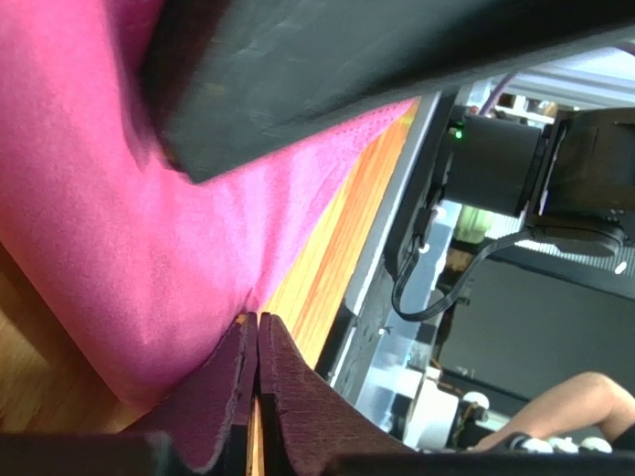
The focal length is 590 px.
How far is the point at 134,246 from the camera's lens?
0.082 metres

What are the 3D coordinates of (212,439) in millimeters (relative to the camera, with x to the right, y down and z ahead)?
(-13, 25, 71)

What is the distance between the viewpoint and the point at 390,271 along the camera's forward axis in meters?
0.395

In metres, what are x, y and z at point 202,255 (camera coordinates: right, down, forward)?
(-0.021, 0.003, 0.103)

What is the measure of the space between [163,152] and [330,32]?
0.025m

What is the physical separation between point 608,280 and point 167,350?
4.699m

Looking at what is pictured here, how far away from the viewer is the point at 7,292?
77mm

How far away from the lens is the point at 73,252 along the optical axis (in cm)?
7.3

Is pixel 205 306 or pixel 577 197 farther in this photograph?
pixel 577 197

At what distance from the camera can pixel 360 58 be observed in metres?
0.072

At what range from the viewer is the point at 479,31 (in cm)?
7.7

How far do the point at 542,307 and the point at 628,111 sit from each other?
4282 millimetres

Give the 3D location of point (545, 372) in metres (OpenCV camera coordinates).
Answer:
(1.561, 0.931, 4.237)

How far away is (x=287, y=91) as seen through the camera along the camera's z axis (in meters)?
0.071

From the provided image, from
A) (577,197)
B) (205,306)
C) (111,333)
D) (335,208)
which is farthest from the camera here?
(577,197)

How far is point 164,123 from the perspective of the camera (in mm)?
70

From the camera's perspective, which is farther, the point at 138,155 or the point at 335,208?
the point at 335,208

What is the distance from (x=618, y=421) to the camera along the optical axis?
1025mm

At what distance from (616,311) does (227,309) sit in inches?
184.20

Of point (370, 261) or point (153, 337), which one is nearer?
point (153, 337)

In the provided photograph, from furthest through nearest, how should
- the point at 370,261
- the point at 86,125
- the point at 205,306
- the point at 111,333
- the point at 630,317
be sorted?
the point at 630,317 > the point at 370,261 > the point at 205,306 > the point at 111,333 > the point at 86,125

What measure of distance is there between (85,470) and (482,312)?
4591 mm

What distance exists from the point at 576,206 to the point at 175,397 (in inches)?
13.32
